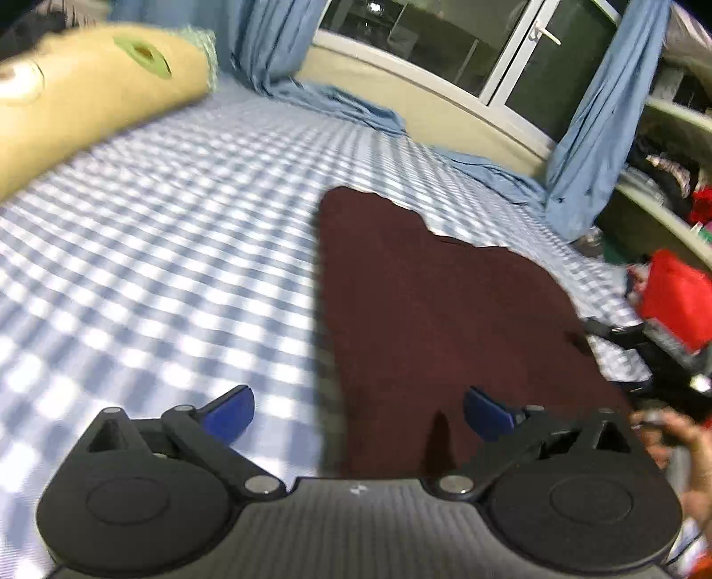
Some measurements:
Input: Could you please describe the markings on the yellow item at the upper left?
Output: It has a round green marking and a pale rounded marking on its yellow surface.
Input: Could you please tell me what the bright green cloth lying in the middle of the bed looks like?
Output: The cloth there is dark brown, not green.
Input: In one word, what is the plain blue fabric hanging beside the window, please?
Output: Curtain
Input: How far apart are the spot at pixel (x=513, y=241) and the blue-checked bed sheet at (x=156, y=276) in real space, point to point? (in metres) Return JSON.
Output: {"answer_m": 0.665}
